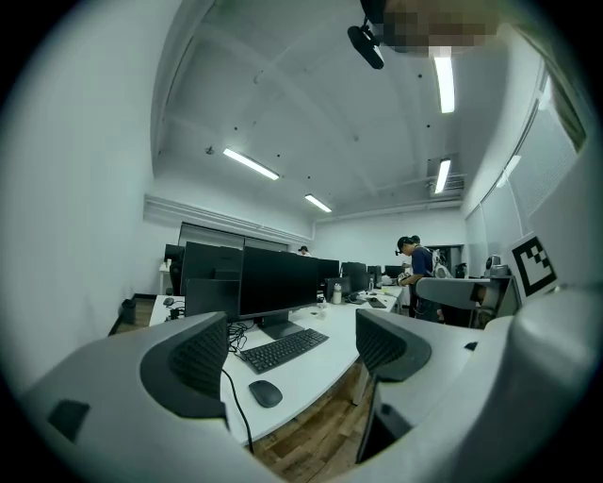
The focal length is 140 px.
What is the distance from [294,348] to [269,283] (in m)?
0.32

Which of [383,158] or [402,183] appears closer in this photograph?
[383,158]

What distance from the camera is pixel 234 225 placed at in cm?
335.5

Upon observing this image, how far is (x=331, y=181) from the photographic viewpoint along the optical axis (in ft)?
12.14

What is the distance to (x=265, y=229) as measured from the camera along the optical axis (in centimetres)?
394.1

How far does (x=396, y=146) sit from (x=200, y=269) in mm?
3690

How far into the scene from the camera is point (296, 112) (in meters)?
1.87

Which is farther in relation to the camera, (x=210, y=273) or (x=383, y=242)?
(x=383, y=242)

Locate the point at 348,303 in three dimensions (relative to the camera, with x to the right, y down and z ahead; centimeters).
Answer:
(51.3, 65.3, 143.1)

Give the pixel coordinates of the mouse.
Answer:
(266, 393)

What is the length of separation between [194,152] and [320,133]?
2740mm

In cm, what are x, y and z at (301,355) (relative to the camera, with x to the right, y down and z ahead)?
(0.1, 45.5, 49.0)

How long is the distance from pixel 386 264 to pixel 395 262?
255 millimetres

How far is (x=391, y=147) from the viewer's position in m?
2.33

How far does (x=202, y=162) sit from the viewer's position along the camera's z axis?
2773 millimetres

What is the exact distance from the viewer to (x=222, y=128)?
2034mm

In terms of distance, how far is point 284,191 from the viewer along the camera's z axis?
4.16 metres

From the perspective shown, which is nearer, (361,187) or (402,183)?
(402,183)
